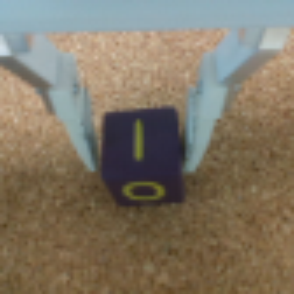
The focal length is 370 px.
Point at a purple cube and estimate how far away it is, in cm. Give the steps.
Position in the image: (141, 162)
Opposite edges: (102, 160), (178, 154)
Apparent span = √((178 - 102)² + (160 - 154)²) = 76 px
Real span ≈ 3.4 cm
Distance from the camera = focal length × real span / apparent span = 370 × 3.4 / 76 = 16.6 cm
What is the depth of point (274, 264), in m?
0.17
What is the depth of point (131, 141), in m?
0.17
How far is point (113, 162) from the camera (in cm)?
16.4
